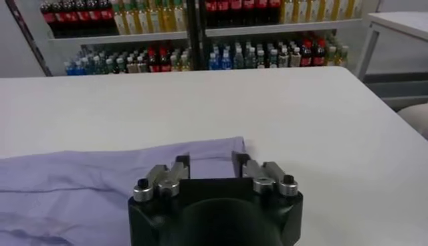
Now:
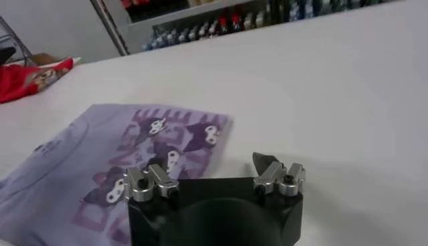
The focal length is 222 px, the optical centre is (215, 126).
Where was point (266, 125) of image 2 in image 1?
[149, 138]
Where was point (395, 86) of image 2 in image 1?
[250, 112]
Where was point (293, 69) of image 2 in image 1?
[188, 91]
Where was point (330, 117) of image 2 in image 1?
[199, 133]
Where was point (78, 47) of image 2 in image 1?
out of view
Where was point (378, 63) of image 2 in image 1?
[248, 93]
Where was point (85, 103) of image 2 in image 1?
out of view
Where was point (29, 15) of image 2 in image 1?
out of view
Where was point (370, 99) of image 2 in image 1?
[231, 121]
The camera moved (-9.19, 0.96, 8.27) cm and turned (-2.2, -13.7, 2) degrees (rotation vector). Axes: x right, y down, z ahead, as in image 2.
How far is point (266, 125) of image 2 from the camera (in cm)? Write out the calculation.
In image 1: (149, 138)
Lens distortion: small
Without the rotation = (149, 138) rotated by (2.2, 13.7, -2) degrees = (204, 130)
Parallax in x = 204 - 266 = -62 px
Pixels from centre = 204 - 215 = -11 px
Depth = (focal length · move right - pixels from centre · move ahead) / parallax = (222 · (-9.19) - (-11) · 8.27) / (-62) = (-2040.18 - (-90.97)) / (-62) = -1949.21 / (-62) = 31.4 cm
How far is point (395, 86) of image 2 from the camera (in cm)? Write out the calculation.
In image 1: (250, 112)
Lens distortion: small
Without the rotation = (250, 112) rotated by (2.2, 13.7, -2) degrees = (307, 100)
Parallax in x = 307 - 395 = -88 px
Pixels from centre = 307 - 215 = 92 px
Depth = (focal length · move right - pixels from centre · move ahead) / parallax = (222 · (-9.19) - 92 · 8.27) / (-88) = (-2040.18 - 760.84) / (-88) = -2801.02 / (-88) = 31.8 cm
